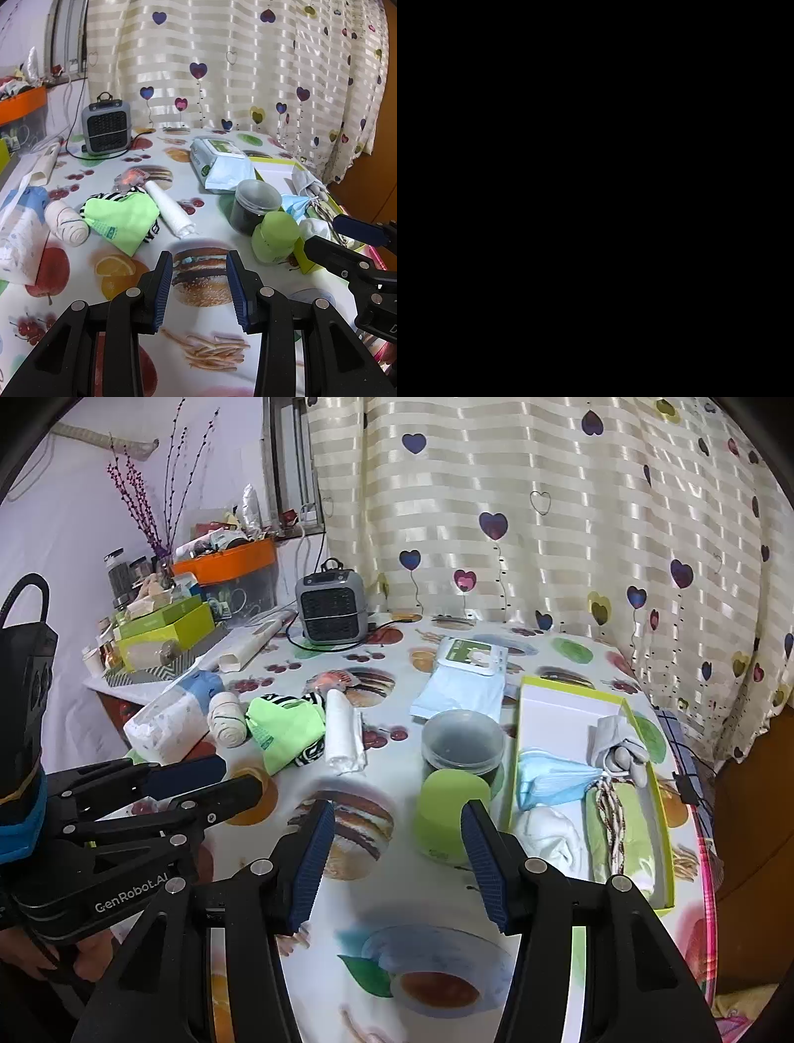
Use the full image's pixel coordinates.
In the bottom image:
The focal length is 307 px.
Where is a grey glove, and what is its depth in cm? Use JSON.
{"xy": [617, 750], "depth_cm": 23.7}
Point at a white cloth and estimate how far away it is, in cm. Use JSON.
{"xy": [551, 839], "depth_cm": 17.0}
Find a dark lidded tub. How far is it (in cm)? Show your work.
Position in the image: (464, 747)
Edge pixels: (422, 730), (502, 753)
Span in pixels = sqrt((502 - 422)**2 + (753 - 730)**2) = 83 px
Physical span ~ 6.8 cm
Distance = focal length * physical span / span in pixels = 307 * 6.8 / 83 = 25.2 cm
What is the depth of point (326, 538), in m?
0.644
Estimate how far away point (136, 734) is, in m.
0.274
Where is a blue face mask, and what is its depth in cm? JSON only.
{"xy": [551, 782], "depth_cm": 23.0}
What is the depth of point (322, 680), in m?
0.380
